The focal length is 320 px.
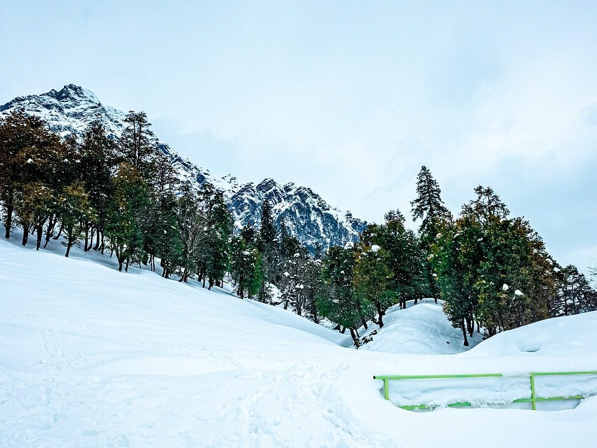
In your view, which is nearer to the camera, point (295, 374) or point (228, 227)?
point (295, 374)

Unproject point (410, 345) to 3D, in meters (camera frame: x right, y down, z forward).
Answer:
(7.50, 8.12, 20.92)

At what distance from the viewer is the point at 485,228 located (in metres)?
20.3

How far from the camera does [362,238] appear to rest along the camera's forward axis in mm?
32140

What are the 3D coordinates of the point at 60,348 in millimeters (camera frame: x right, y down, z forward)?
(-7389, 3918, 10788)

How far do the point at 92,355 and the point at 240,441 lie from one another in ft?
24.2

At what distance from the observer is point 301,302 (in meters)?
57.1

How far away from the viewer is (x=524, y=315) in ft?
65.5

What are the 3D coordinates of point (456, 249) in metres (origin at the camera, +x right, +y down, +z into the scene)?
(11.55, 1.85, 22.60)

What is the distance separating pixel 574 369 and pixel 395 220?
2309 cm

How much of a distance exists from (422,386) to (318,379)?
328 cm

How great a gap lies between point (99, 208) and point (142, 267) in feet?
33.3

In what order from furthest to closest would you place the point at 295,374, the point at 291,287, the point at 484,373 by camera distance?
the point at 291,287, the point at 295,374, the point at 484,373

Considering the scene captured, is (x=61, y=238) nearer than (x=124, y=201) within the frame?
No

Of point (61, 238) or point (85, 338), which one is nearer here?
point (85, 338)

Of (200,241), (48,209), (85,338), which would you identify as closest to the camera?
(85,338)

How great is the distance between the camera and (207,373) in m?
10.3

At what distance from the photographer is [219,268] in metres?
40.1

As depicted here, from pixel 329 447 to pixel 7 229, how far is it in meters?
34.4

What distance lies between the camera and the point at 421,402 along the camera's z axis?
697cm

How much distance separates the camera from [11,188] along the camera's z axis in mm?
27474

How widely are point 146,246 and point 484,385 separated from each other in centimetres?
3505

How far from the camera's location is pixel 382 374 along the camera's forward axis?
7.54m
